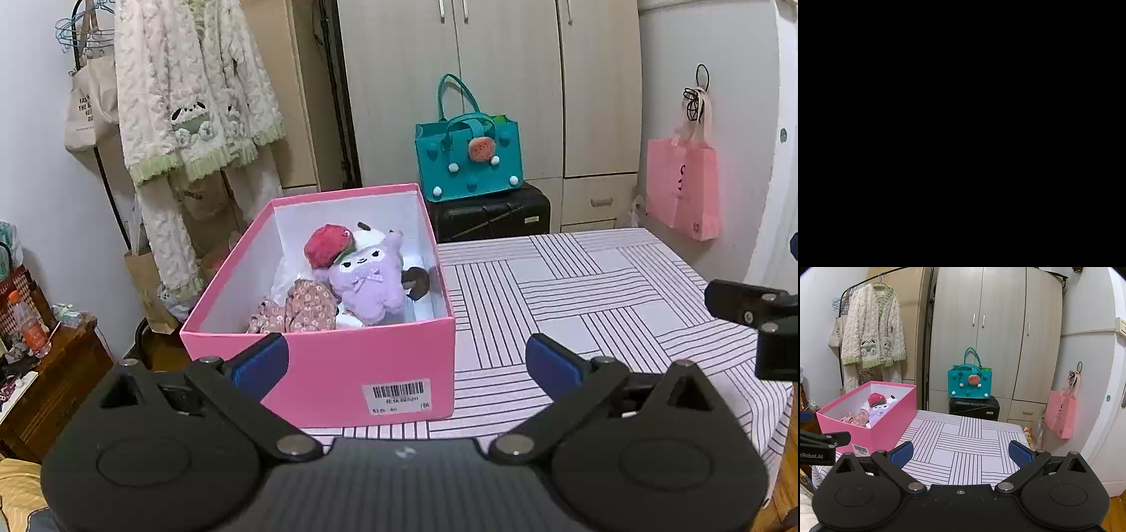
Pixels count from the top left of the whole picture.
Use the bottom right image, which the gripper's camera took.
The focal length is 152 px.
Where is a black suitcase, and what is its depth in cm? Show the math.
Location: (974, 407)
Endpoints: (949, 403), (1000, 409)
Span in pixels = sqrt((1000 - 949)**2 + (409 - 403)**2) = 51 px
Actual span ~ 35.1 cm
Depth = focal length * actual span / span in pixels = 152 * 35.1 / 51 = 104.6 cm
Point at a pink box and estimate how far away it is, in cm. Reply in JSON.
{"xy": [889, 422], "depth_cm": 32.5}
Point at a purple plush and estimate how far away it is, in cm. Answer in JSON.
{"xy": [878, 413], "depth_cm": 36.8}
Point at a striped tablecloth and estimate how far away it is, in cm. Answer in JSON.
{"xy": [963, 442], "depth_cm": 42.0}
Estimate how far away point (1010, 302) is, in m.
0.891
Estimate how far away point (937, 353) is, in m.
1.094
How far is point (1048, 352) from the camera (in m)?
1.015
